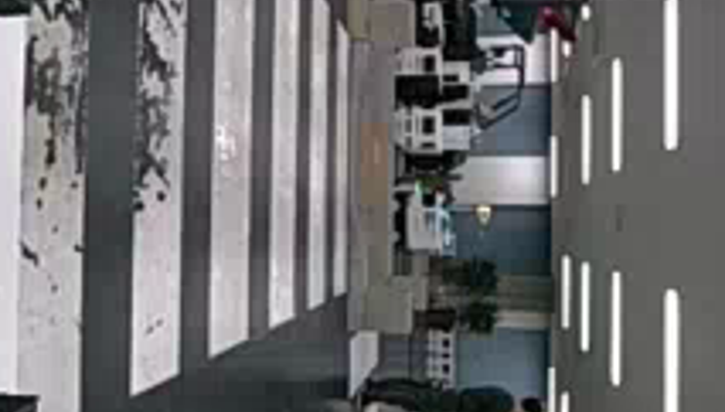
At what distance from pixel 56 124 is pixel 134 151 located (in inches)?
18.62

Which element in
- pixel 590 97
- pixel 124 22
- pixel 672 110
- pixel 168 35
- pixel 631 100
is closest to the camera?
pixel 124 22

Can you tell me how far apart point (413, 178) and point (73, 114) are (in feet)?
24.888

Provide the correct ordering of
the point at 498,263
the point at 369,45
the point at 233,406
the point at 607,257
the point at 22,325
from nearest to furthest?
the point at 22,325 → the point at 233,406 → the point at 369,45 → the point at 607,257 → the point at 498,263

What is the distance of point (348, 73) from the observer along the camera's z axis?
20.764ft

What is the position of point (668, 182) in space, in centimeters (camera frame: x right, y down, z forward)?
(250.5, -19.9, 629.7)

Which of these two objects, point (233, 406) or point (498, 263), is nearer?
point (233, 406)

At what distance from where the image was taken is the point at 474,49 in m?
10.113

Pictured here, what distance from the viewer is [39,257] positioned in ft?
6.134

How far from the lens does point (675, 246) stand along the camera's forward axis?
6.109 m

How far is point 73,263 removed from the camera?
203.7 cm

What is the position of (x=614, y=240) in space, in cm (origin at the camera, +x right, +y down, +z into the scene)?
(280.4, 38.0, 855.4)

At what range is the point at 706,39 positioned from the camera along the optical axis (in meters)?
5.400

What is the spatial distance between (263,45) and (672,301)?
160.62 inches

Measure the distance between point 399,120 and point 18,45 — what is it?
8.550 m

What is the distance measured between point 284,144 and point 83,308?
2.328 meters

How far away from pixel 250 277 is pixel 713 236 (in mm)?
3267

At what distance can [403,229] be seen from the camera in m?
9.132

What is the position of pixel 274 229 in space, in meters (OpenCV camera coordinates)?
(-0.500, 0.131, 4.089)

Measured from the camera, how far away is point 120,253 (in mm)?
2318

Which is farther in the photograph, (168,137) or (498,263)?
(498,263)

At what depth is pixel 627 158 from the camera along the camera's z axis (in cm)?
794.4
